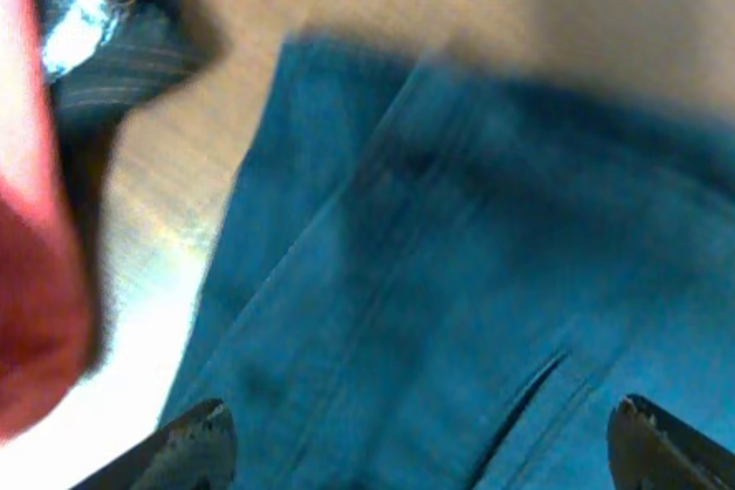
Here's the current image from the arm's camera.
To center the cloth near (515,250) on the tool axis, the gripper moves 35 mm right and 21 mm down.
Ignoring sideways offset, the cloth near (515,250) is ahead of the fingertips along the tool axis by 107 mm.
